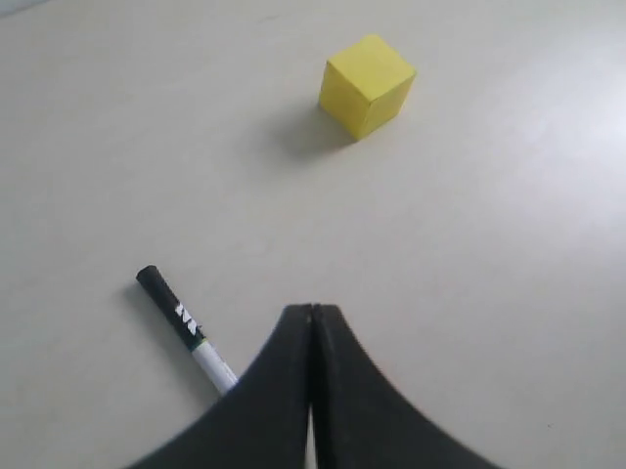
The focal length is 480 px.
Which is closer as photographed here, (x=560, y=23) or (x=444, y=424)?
(x=444, y=424)

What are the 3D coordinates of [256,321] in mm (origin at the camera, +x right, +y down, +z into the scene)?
(-43, 86, 380)

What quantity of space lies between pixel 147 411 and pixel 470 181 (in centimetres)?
34.1

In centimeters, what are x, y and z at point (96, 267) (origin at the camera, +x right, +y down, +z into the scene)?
(-17.2, 4.4, 38.8)

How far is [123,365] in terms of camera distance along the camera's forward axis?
1.168 feet

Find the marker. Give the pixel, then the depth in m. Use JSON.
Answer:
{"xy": [181, 317], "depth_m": 0.370}

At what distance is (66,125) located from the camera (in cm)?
44.5

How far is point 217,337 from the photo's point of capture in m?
0.372

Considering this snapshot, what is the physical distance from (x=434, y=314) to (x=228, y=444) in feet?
1.171

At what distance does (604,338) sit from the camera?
1.322 ft

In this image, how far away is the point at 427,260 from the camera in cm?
42.0

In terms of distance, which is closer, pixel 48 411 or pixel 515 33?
pixel 48 411

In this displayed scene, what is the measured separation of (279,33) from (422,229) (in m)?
0.267

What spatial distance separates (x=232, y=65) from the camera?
1.639 ft

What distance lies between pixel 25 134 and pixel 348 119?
0.295 m

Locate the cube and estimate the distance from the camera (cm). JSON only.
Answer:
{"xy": [369, 85], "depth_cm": 44.0}

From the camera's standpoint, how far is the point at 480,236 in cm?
43.6

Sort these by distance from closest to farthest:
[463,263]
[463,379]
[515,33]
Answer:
[463,379], [463,263], [515,33]

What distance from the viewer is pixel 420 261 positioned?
1.374ft
